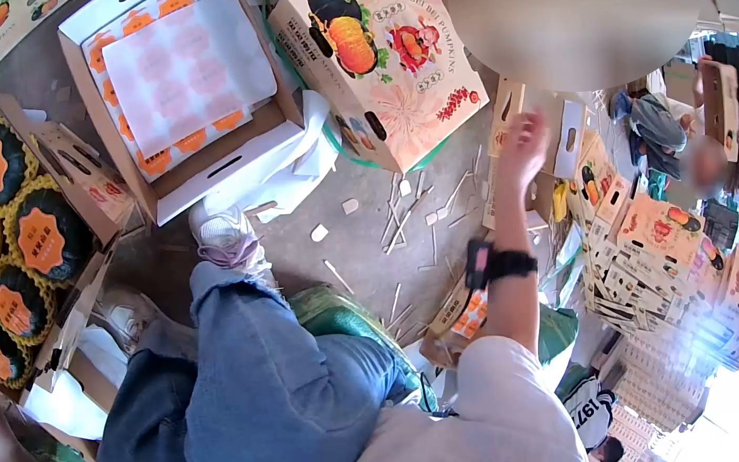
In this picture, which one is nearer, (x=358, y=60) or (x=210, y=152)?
(x=358, y=60)

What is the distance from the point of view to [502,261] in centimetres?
40.2

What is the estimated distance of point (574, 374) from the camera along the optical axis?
1.419m

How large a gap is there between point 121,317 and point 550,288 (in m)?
1.334

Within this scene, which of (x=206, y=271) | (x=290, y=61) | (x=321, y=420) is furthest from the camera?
(x=290, y=61)

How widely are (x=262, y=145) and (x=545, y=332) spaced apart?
882 millimetres

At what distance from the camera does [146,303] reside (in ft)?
1.542

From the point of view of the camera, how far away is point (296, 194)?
0.549 meters

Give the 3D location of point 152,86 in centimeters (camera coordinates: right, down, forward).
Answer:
(-32.6, -22.1, 36.9)

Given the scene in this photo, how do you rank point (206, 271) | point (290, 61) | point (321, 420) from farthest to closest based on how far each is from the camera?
1. point (290, 61)
2. point (206, 271)
3. point (321, 420)

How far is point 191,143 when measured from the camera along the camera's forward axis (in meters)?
0.436

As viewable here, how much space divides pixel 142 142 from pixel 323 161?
308 mm

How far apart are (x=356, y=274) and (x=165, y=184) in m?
0.416

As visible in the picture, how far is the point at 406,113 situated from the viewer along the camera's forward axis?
1.456ft

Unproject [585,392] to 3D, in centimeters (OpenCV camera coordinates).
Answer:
(113.1, 83.0, 123.6)

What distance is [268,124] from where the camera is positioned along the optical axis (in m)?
0.495

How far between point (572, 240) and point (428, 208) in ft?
2.266

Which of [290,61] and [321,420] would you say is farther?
[290,61]

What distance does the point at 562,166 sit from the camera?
75.4 cm

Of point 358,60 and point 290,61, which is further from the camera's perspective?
point 290,61

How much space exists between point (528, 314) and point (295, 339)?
27.8 cm

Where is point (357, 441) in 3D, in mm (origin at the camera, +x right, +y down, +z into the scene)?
(-8, 160, 207)

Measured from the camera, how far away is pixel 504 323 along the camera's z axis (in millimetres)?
371
